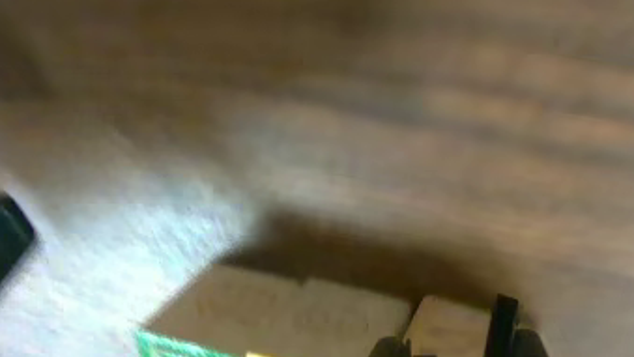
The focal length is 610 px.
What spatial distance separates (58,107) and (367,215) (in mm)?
94

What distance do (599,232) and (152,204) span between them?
4.77 inches

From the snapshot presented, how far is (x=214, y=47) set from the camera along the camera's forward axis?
14.9 cm

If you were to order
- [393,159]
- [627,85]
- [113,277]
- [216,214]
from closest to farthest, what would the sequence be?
[627,85] < [393,159] < [216,214] < [113,277]

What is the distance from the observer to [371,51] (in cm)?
13.1

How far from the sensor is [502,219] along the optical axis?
134 mm

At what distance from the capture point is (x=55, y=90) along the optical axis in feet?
0.586

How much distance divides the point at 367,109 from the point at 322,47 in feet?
0.056

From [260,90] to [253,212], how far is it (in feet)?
0.115

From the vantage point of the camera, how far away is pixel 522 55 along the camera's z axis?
0.382 ft

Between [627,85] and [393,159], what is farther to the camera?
[393,159]

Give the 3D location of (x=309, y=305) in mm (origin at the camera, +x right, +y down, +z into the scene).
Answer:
(-1, 32, 158)

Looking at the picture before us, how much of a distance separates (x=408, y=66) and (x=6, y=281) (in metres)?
0.109

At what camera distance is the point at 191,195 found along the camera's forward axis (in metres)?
0.174

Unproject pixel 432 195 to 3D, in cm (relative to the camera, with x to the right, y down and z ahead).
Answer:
(2.7, 0.4, 14.0)

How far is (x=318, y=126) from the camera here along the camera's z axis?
146 mm

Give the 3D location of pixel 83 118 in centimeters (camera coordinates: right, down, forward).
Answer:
(-6.3, -1.7, 17.9)

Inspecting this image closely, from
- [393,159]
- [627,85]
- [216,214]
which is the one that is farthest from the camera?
[216,214]

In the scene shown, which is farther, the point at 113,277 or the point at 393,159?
the point at 113,277

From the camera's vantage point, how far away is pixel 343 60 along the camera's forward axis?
0.135 metres

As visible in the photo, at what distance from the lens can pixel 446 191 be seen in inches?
5.42

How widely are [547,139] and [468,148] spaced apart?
0.017 m

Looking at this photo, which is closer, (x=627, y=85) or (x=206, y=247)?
(x=627, y=85)
